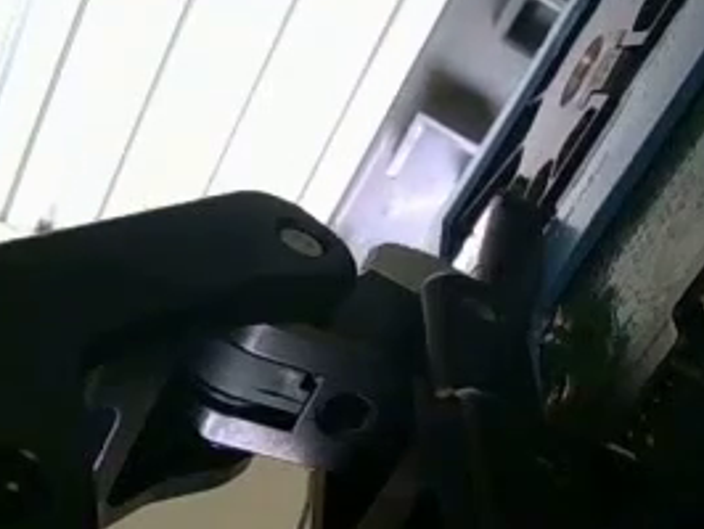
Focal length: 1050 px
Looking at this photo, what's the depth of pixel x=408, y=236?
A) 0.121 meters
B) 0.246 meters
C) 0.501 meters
C
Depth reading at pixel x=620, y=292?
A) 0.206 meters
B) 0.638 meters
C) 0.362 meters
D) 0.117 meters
D
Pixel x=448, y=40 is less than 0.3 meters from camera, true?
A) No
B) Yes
A
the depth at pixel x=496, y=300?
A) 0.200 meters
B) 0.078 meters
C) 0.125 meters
C
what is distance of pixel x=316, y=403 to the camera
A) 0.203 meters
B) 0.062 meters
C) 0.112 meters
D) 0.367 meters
C
